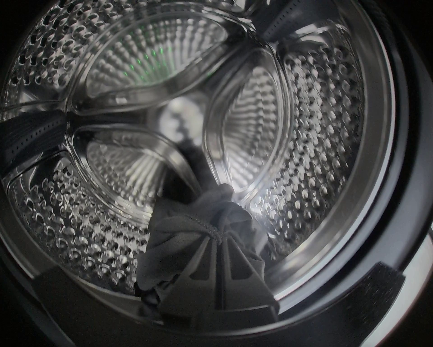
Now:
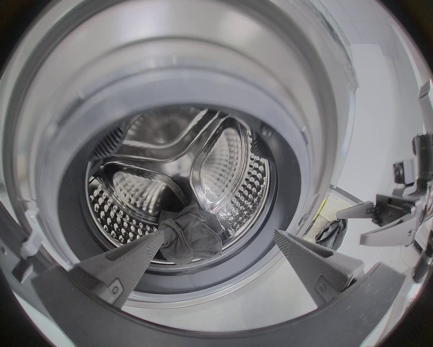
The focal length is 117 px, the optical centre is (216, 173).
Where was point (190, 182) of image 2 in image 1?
[205, 150]
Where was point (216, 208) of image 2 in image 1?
[248, 198]
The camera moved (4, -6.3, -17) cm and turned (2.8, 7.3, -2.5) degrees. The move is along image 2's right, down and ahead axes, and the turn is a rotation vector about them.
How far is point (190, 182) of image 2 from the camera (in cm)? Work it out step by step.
In image 1: (205, 150)
Lens distortion: small
With the camera's turn undone = (205, 150) rotated by (-2.8, -7.3, 2.5) degrees = (191, 155)
Disparity in y = 155 - 182 = -27 px
Pixels from centre = 155 - 173 = -18 px
Depth = (focal length * move down - pixels from centre * move ahead) / disparity = (117 * (-6.3) - (-18) * (-17)) / (-27) = (-737.1 - 306) / (-27) = -1043.1 / (-27) = 38.6 cm
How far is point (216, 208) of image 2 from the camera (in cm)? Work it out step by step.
In image 1: (248, 198)
Lens distortion: small
With the camera's turn undone = (248, 198) rotated by (-2.8, -7.3, 2.5) degrees = (232, 204)
Disparity in x = 232 - 216 = 16 px
Pixels from centre = 232 - 216 = 16 px
Depth = (focal length * move right - pixels from centre * move ahead) / disparity = (117 * 4 - 16 * (-17)) / 16 = (468 - (-272)) / 16 = 740 / 16 = 46.2 cm
